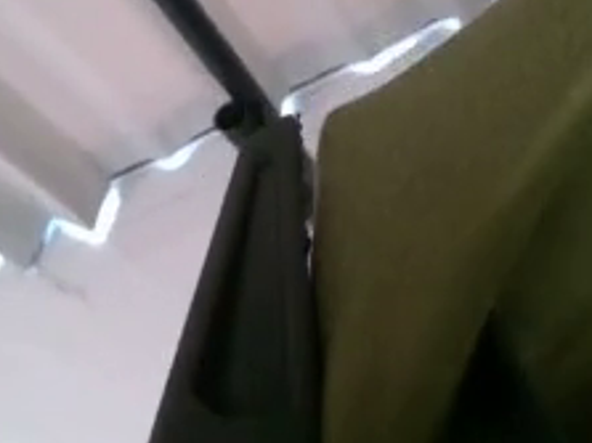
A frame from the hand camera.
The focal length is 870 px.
Input: How far is the spot at (420,1) from me, looking through this camera? No need to be exact.
Output: 5 ft
Input: How far would I have to move to get from the spot at (173,298) to the spot at (420,1) in a straight line? No need to be exact.
Output: 2 ft
Input: Tell me the distance between the spot at (258,17) and the spot at (112,102). No need to be exact.
Output: 1 ft
Input: Tell me how far into the scene the spot at (200,139) sits, measured from the camera. No need to be exact.
Output: 5 ft
Input: Taking depth into account, what's the distance between the spot at (1,322) and the spot at (115,364)? No need to be exact.
Output: 1 ft
